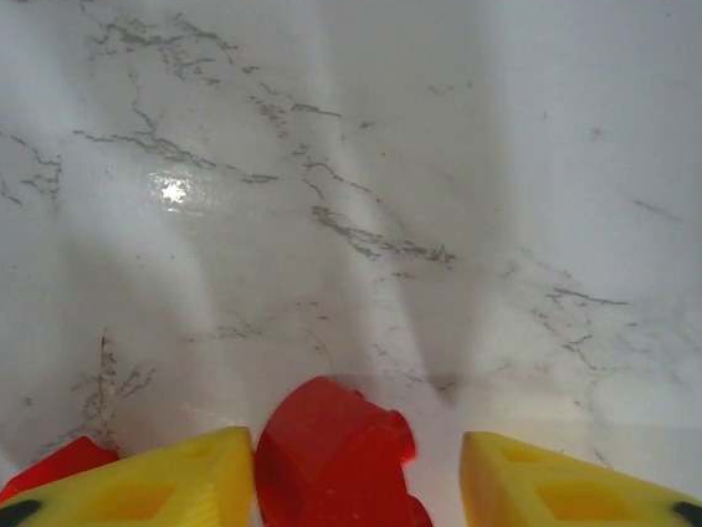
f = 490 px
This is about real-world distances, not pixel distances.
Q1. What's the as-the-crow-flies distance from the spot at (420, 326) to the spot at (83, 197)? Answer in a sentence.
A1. The spot at (420, 326) and the spot at (83, 197) are 7.9 cm apart.

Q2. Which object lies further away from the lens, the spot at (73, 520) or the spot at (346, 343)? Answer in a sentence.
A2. Of the spot at (73, 520) and the spot at (346, 343), the one sitting further away is the spot at (346, 343).

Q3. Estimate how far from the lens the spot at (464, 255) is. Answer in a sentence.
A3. The distance from the camera to the spot at (464, 255) is 9.4 cm.

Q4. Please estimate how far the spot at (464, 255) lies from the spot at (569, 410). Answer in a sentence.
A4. The spot at (569, 410) lies at a distance from the spot at (464, 255) of about 3.6 cm.

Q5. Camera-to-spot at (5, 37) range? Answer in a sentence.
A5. The distance between the lens and the spot at (5, 37) is 10.8 cm.

